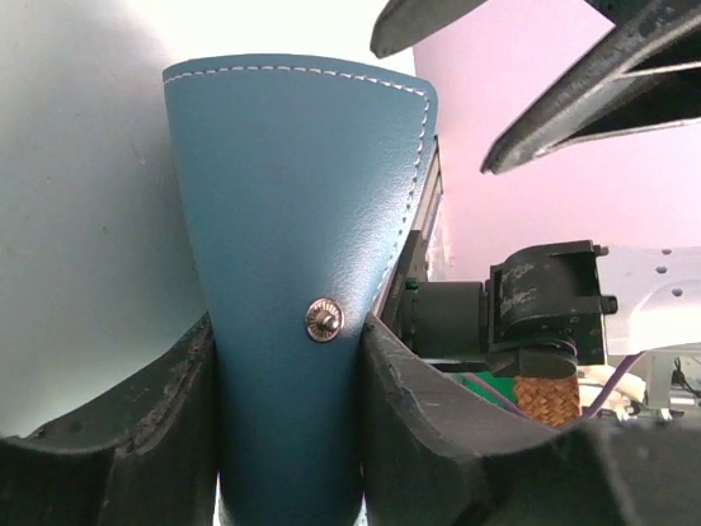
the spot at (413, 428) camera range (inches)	3
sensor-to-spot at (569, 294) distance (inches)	15
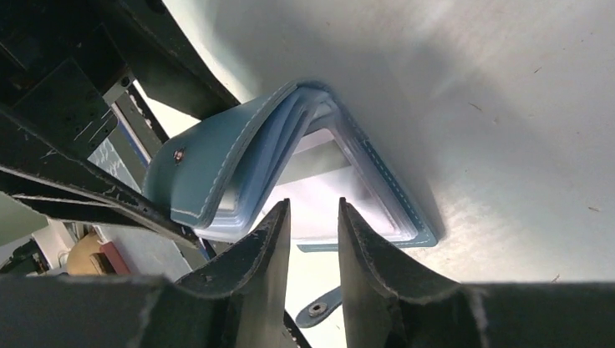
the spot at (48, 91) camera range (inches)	6
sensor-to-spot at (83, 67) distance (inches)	7
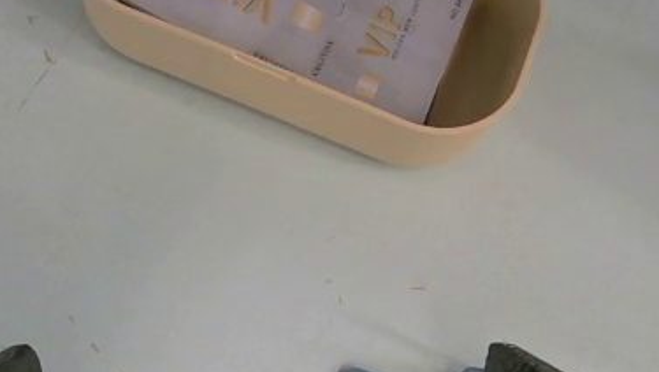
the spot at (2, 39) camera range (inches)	13
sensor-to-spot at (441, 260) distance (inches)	13
